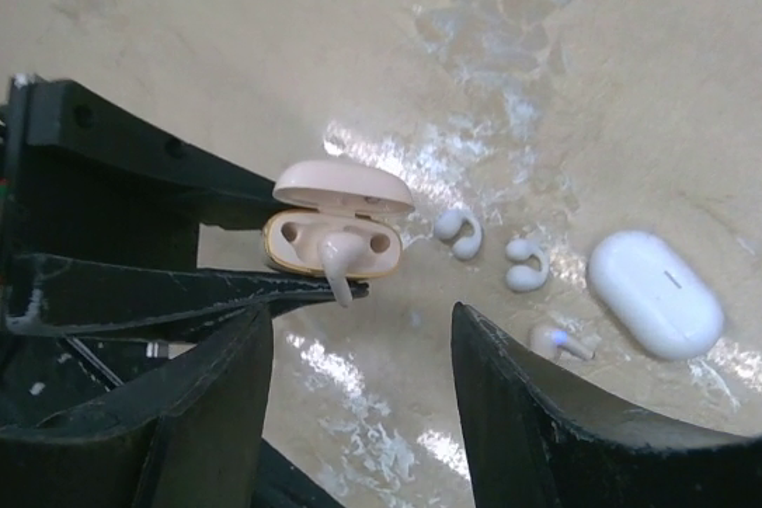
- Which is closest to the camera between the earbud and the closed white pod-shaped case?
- The earbud
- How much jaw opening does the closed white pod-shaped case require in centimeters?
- ~4.0 cm
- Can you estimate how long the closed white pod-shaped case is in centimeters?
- ~6.7 cm
